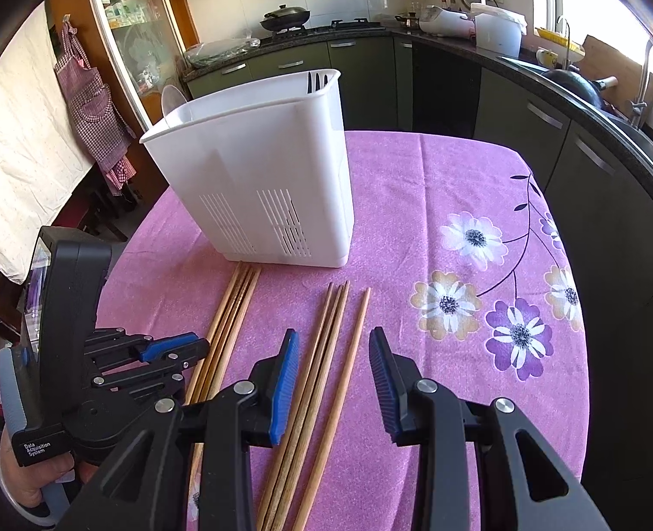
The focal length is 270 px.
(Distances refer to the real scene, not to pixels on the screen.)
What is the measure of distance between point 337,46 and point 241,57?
1.827ft

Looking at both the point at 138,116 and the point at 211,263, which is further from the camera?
the point at 138,116

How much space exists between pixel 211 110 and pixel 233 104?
2.1 centimetres

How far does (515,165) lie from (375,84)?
1.478m

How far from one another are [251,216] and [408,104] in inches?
62.04

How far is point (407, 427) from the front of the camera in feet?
0.212

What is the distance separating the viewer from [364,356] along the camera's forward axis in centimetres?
19.2

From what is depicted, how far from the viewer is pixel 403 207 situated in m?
0.275

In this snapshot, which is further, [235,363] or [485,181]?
[485,181]

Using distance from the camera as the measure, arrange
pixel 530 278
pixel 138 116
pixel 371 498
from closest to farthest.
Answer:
1. pixel 371 498
2. pixel 530 278
3. pixel 138 116

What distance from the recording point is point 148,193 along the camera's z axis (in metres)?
1.204

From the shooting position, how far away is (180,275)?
273mm

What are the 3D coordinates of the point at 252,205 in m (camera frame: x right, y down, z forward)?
(-0.054, -0.044, 0.186)

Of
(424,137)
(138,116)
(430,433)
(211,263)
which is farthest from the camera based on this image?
(138,116)

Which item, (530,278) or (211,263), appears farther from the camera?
(211,263)

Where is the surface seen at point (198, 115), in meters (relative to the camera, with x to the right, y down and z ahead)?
(-0.109, -0.128, 0.180)

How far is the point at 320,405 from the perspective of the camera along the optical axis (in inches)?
6.85

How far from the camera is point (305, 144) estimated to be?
13.5 centimetres

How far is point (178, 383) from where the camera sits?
13.0cm

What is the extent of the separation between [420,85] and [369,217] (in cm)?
126.7

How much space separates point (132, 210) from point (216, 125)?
2.336 metres

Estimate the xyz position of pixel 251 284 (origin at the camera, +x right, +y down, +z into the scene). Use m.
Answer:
(-0.071, 0.017, 0.244)

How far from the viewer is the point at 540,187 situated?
0.534 metres
